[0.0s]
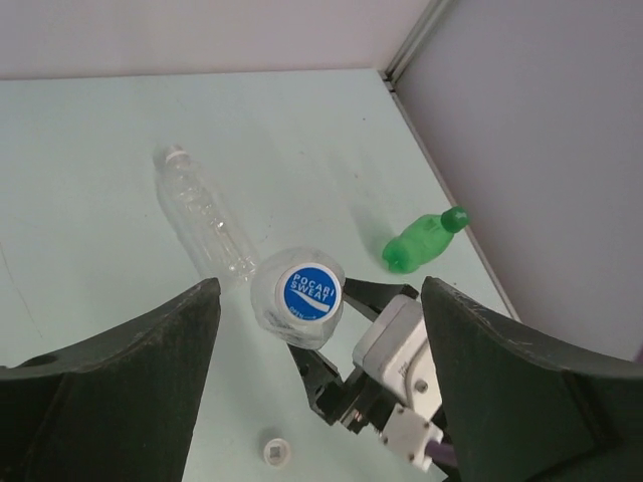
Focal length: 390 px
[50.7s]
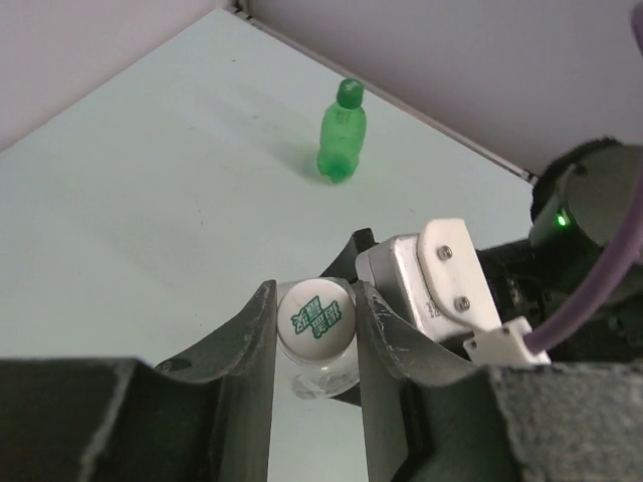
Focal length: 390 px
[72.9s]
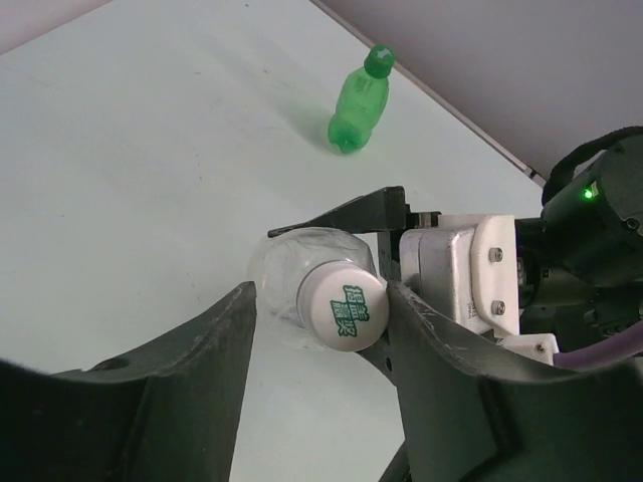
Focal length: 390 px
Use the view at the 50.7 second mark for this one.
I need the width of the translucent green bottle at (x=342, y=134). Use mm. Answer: Around 60 mm, I'd say.
